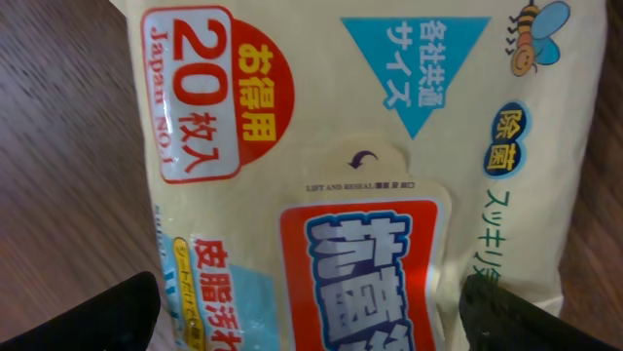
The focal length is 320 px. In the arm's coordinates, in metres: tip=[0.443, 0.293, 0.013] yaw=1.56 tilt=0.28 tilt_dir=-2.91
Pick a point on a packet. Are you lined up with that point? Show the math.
Packet: pixel (366, 126)
Spot straight below the gripper: (307, 290)
Error right in the image ≈ 0.014 m
Error up in the image ≈ 0.049 m
Image right, in the arm's axes = (cos(yaw), sin(yaw)) = (cos(1.56), sin(1.56)) = (0.011, 1.000)
Image up, in the arm's axes = (-sin(yaw), cos(yaw)) = (-1.000, 0.011)
Move = error right · image right + error up · image up = 0.014 · (0.011, 1.000) + 0.049 · (-1.000, 0.011) = (-0.049, 0.015) m
Target = tip + move = (0.443, 0.293) + (-0.049, 0.015) = (0.394, 0.308) m
Length of the move = √((-0.049)² + 0.015²) = 0.051 m
Lined up (within 0.02 m)? 0.051 ≥ 0.02, so no
